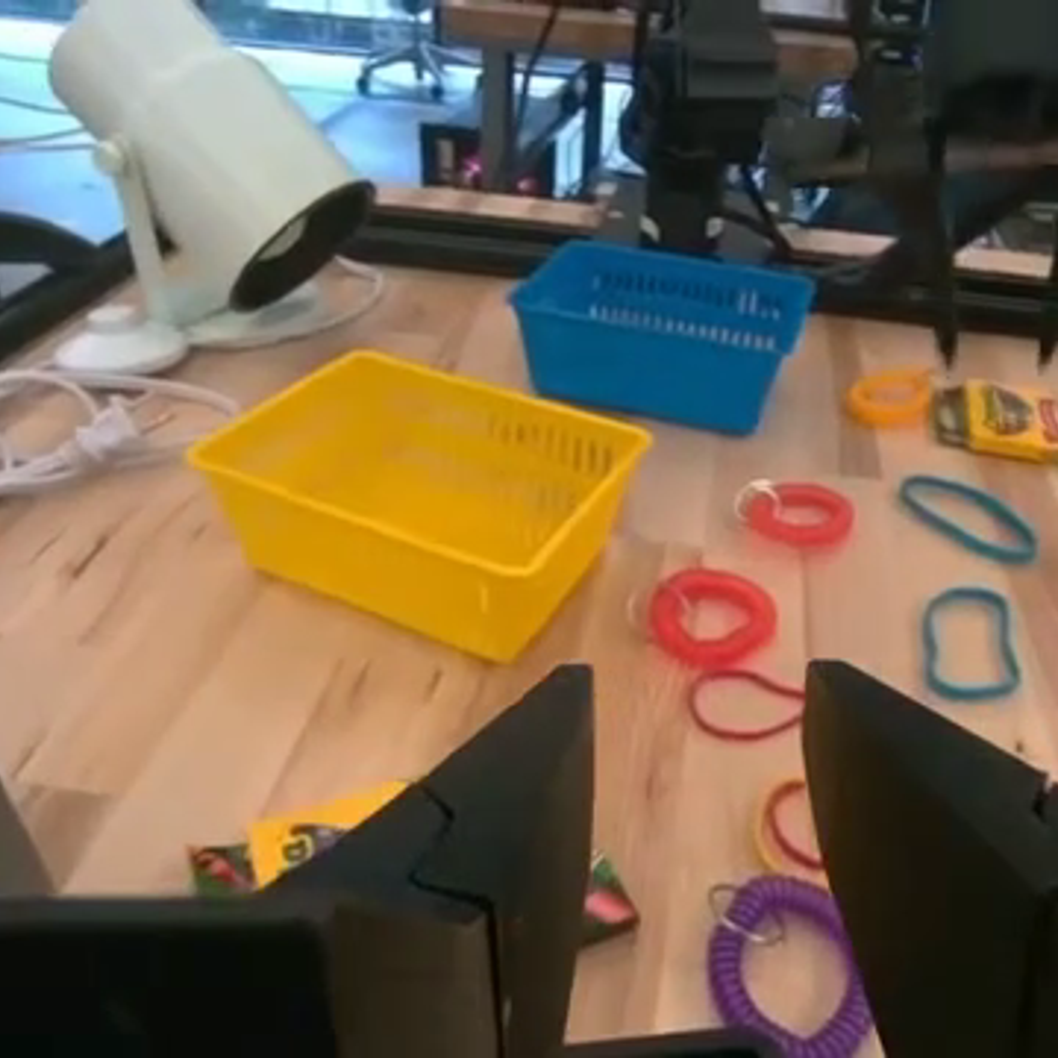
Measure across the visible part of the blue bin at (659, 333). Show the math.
Real size ≈ 14.4 cm
Endpoints: (513, 305), (782, 358)
Size in pixels = √((782 − 513)² + (358 − 305)²) = 274 px
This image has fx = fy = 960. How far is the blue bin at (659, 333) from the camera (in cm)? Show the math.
Depth = focal length × real size ÷ size in pixels = 960 × 14.4 ÷ 274 = 50.5 cm
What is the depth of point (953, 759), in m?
0.078
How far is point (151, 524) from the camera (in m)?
0.418
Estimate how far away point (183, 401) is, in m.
0.505
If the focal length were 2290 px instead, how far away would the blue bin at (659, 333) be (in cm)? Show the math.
Depth = focal length × real size ÷ size in pixels = 2290 × 14.4 ÷ 274 = 120.4 cm
